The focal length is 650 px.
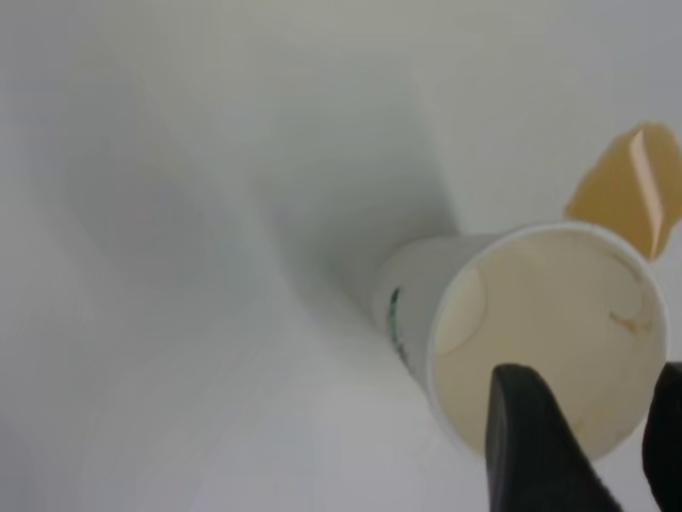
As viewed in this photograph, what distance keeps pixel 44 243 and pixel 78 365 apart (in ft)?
0.188

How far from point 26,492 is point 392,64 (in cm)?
26.5

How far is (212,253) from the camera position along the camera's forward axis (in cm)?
31.0

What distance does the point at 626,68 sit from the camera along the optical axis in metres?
0.353

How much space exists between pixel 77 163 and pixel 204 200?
0.185ft

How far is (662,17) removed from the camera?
0.355 m

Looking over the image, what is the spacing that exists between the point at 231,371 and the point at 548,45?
23.1 centimetres

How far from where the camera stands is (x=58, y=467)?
11.97 inches

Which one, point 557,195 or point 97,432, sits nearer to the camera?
point 97,432

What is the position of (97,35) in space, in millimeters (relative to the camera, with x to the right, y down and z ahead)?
(-109, -100, 288)

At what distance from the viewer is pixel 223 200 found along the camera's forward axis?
0.309 metres

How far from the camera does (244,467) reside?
1.067 feet

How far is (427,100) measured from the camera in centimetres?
32.8

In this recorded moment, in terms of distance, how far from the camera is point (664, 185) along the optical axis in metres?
0.355

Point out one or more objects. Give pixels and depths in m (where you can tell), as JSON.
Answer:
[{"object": "amber puddle", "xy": [631, 197], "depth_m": 0.350}, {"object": "cup", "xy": [512, 352]}]

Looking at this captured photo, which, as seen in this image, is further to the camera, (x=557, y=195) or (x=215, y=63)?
(x=557, y=195)

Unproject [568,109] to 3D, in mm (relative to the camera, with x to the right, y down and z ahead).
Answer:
(116, -82, 347)
